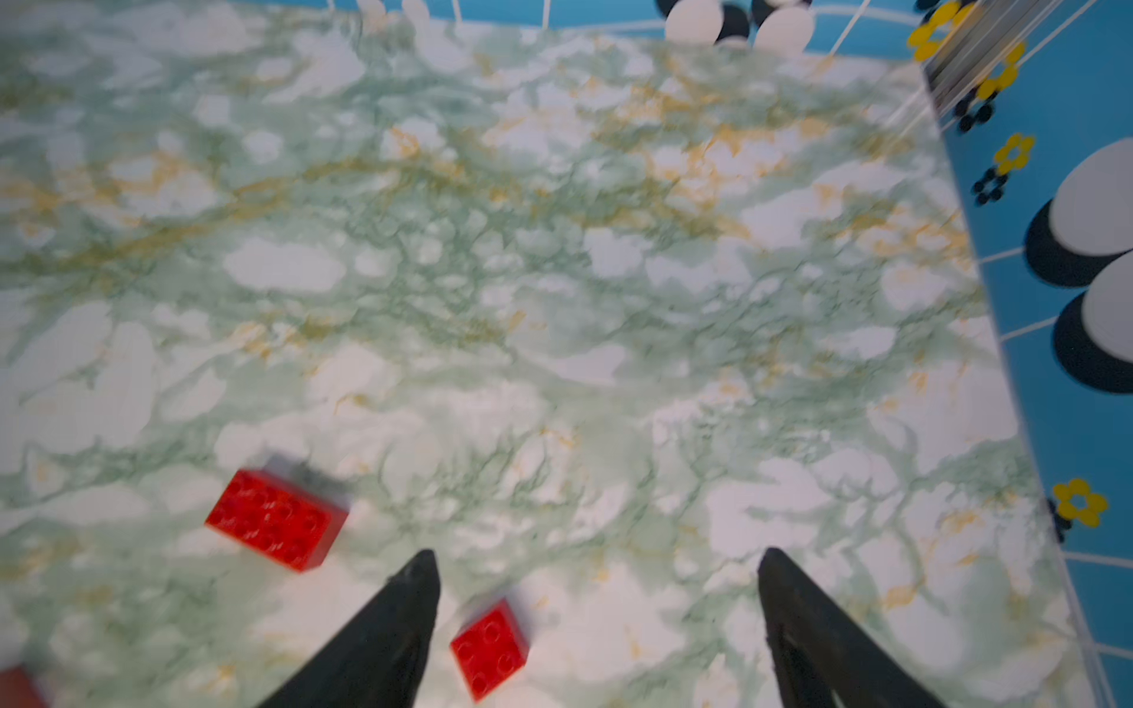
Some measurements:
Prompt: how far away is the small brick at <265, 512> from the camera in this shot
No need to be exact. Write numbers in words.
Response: Two hundred twenty-eight millimetres.

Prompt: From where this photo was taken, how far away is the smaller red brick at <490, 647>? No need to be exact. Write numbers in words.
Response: Two hundred twenty millimetres.

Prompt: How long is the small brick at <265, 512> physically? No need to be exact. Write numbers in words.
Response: Sixty-six millimetres.

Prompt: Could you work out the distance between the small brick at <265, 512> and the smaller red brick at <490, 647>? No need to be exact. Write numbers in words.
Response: One hundred forty-eight millimetres.

